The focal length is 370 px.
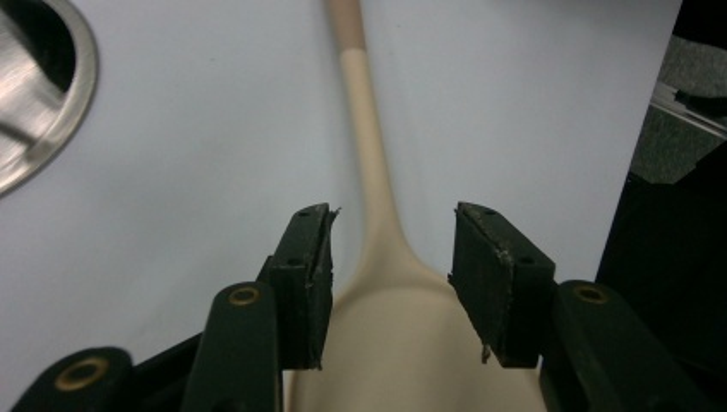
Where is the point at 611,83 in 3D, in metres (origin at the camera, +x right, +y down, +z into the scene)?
(0.136, -0.067, 0.202)

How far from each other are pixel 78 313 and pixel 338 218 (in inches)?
4.29

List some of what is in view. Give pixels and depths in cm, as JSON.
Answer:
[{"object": "spatula", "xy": [386, 284], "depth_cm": 15.5}]

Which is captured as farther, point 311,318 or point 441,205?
point 441,205

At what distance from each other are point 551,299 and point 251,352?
55mm

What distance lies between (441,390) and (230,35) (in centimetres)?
19.6

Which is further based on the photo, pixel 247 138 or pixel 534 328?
pixel 247 138

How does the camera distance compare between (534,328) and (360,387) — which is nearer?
(534,328)

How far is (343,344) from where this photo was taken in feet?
0.48

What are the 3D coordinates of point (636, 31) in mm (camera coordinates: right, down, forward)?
(157, -100, 212)

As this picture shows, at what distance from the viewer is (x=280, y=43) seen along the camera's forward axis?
0.641 feet

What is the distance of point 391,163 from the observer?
0.582 feet

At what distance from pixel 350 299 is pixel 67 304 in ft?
0.36

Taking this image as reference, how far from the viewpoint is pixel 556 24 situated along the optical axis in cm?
21.1

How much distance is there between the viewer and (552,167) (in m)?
0.18

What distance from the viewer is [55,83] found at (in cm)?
17.2

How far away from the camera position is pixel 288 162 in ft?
0.56

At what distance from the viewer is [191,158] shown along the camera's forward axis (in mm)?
169
